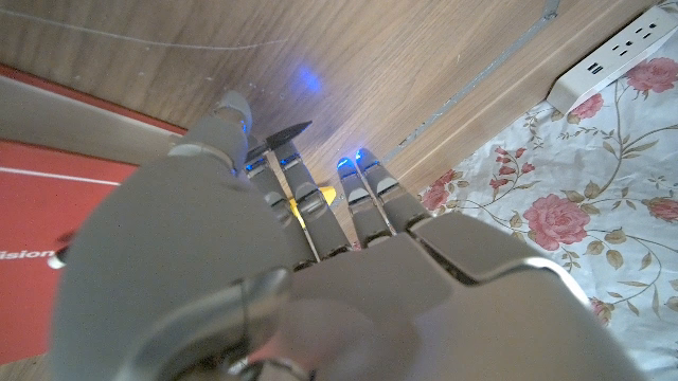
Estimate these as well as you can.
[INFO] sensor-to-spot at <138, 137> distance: 12.3 cm
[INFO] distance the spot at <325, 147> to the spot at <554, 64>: 36.6 cm
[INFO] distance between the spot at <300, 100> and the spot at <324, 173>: 10.7 cm
